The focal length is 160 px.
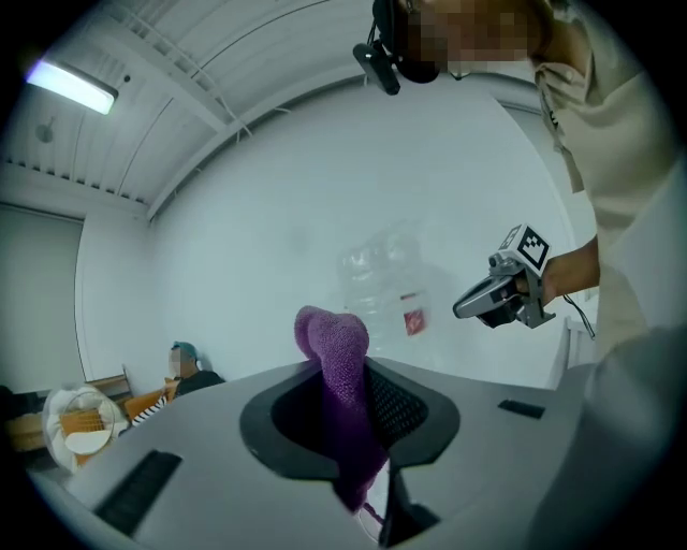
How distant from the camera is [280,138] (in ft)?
3.09

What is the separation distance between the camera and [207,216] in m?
1.10

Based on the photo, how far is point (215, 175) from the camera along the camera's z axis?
1148 millimetres

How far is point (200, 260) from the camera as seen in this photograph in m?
1.07

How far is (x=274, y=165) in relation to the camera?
36.16 inches

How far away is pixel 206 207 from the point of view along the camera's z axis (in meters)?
1.12

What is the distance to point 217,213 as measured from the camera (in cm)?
106.5

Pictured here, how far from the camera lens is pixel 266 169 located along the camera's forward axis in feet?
3.08
